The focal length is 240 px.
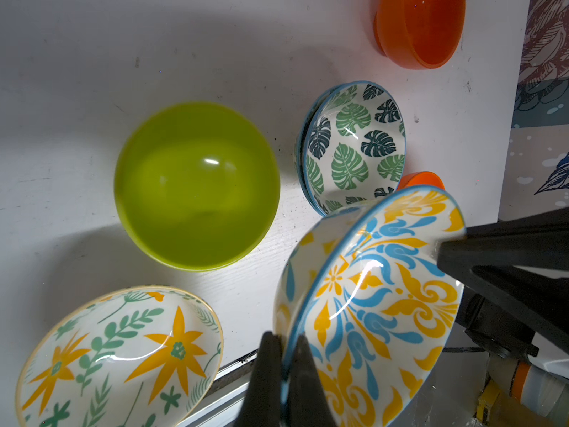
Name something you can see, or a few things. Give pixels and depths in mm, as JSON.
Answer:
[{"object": "lime-green bowl", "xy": [196, 185], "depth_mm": 207}, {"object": "leaf-print bowl", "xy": [353, 148], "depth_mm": 248}]

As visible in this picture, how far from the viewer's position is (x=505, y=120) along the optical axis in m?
0.471

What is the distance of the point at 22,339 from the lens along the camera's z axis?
0.592 ft

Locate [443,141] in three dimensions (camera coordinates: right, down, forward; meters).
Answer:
(0.258, -0.110, 0.382)

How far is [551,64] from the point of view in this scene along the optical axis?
467 mm

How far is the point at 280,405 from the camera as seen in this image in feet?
0.220

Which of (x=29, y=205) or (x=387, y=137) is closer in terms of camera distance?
(x=29, y=205)

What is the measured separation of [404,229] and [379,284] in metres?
0.042

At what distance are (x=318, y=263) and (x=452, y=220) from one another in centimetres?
8.8

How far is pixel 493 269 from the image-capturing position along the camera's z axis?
119 mm

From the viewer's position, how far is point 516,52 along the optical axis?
17.37 inches

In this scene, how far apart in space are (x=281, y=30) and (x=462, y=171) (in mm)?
394

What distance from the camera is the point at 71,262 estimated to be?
185mm

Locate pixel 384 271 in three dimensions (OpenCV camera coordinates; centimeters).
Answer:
(6.6, 3.6, 15.8)

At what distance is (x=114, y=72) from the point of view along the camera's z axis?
0.567 feet

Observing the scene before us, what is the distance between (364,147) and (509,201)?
1.908 feet

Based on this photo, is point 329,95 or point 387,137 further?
point 387,137

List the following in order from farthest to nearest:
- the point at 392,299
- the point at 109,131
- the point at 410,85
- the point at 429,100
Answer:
the point at 429,100
the point at 410,85
the point at 109,131
the point at 392,299
